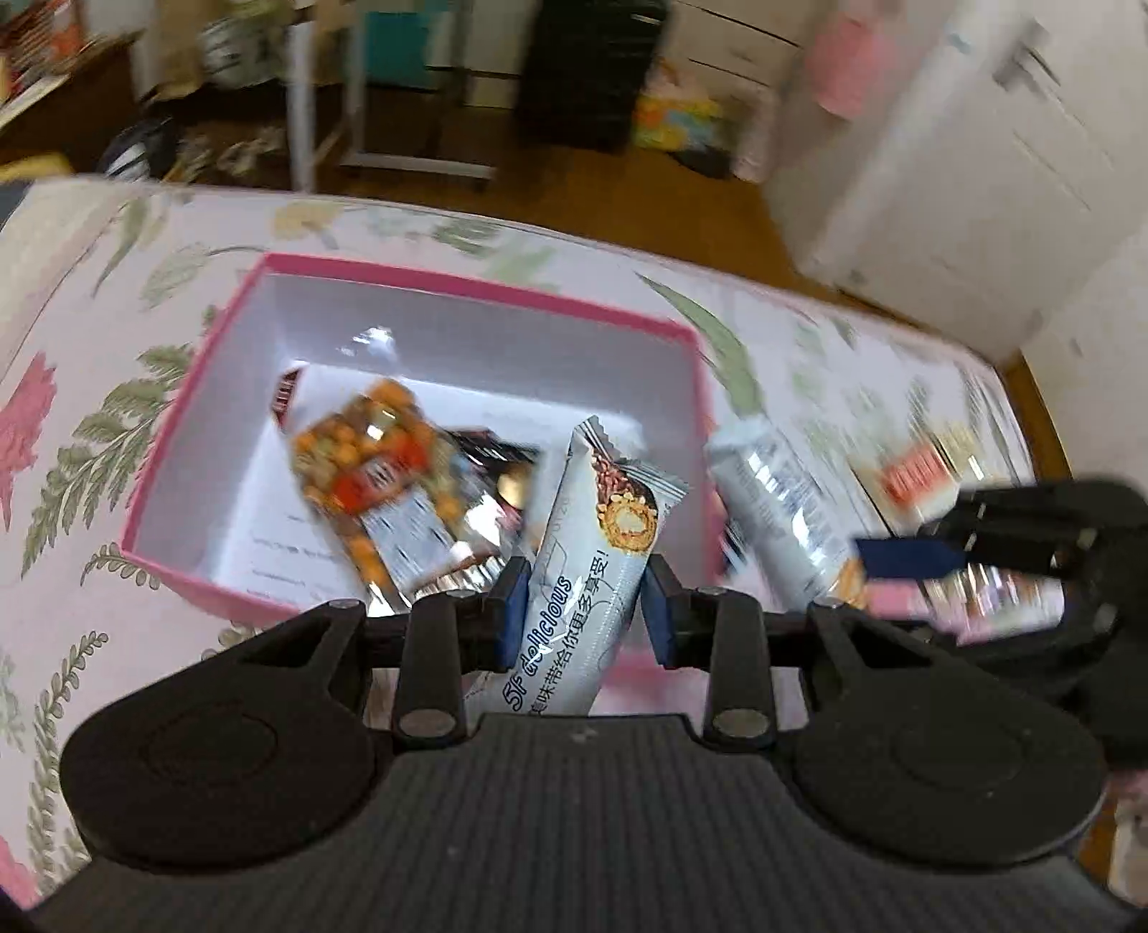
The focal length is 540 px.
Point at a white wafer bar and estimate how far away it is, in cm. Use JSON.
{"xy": [594, 565], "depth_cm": 14.0}
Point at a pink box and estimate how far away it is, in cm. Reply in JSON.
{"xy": [214, 358], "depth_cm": 25.1}
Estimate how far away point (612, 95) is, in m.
1.277
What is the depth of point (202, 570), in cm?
26.2
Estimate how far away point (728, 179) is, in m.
1.575
